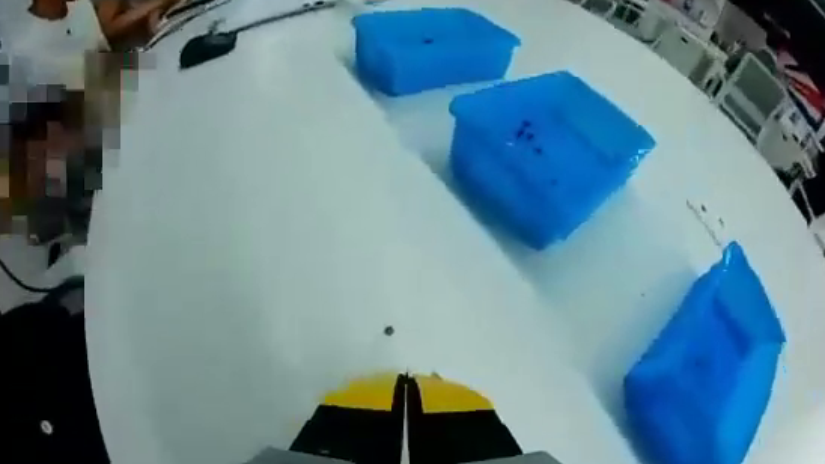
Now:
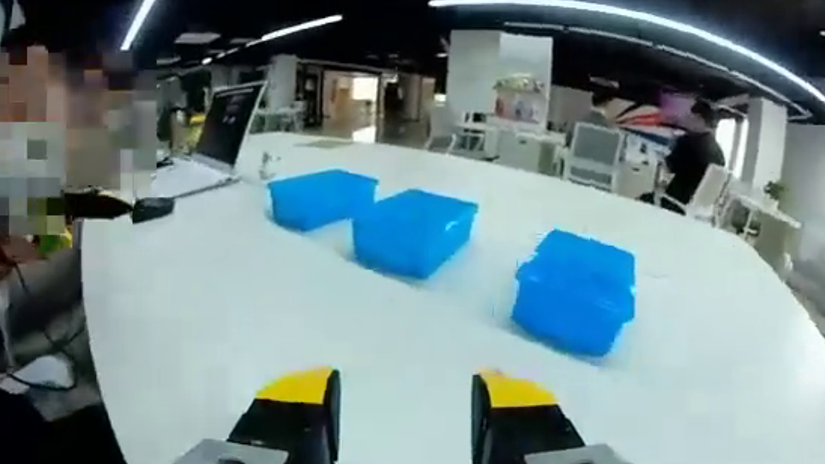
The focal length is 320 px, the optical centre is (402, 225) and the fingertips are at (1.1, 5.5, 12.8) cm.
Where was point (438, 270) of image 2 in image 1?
[566, 239]
